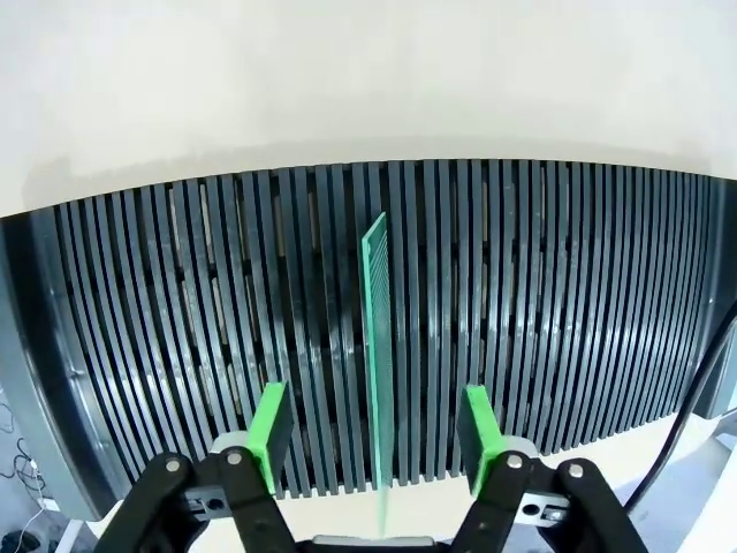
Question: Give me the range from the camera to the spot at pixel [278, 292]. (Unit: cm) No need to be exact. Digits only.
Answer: 18

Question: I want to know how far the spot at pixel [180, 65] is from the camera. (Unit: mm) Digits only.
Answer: 167

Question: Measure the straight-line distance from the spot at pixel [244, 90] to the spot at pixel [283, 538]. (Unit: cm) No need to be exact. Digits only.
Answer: 18

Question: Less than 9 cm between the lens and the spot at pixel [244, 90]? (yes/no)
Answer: no

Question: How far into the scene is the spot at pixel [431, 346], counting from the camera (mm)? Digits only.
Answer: 199

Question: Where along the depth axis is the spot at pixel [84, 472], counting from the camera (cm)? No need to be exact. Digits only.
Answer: 18

